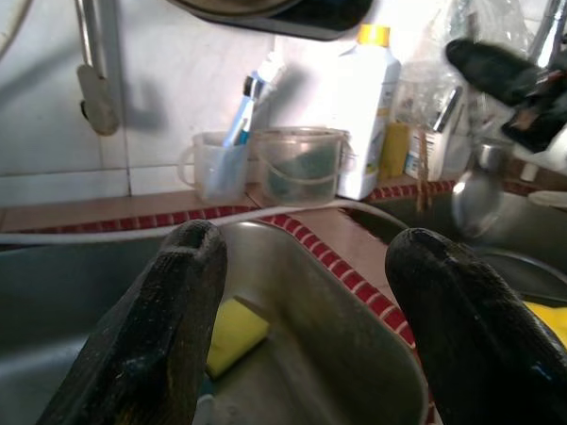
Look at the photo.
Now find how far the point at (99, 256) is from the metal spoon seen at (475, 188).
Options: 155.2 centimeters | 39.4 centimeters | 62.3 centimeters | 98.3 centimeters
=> 62.3 centimeters
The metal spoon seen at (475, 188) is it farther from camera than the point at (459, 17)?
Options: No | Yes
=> Yes
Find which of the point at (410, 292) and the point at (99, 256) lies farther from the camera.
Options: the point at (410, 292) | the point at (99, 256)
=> the point at (99, 256)
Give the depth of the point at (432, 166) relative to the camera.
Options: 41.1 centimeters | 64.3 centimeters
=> 64.3 centimeters
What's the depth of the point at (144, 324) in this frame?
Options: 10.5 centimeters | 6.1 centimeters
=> 6.1 centimeters
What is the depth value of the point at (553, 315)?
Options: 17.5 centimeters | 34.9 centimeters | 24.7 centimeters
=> 24.7 centimeters
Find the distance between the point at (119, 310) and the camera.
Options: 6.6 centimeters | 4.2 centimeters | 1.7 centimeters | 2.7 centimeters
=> 6.6 centimeters
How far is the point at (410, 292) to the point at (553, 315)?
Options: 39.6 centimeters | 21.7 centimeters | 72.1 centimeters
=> 21.7 centimeters
